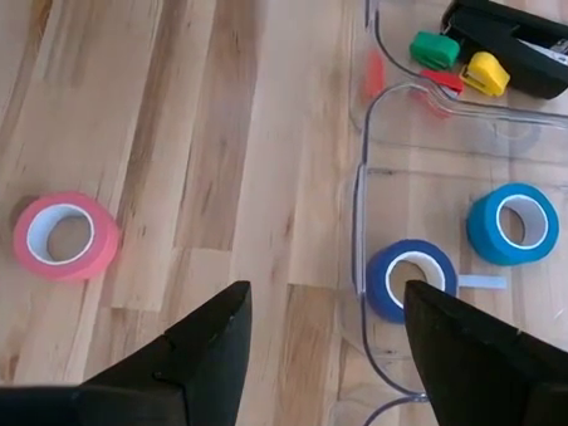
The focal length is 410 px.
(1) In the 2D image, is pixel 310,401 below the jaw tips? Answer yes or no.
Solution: yes
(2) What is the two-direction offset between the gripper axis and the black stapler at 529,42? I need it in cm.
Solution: 19.7 right, 8.3 up
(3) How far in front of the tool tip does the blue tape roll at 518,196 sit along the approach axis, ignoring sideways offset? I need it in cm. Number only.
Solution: 20.6
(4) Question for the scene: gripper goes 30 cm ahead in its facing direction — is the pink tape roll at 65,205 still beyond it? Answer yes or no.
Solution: no
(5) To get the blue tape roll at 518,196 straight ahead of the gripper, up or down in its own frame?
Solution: down
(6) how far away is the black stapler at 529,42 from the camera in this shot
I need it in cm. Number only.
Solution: 35.7
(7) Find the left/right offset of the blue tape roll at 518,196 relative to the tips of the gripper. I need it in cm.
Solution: 16.2 right
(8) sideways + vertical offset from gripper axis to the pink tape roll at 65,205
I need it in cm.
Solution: 16.8 left, 2.9 down
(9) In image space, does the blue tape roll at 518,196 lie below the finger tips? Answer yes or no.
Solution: no
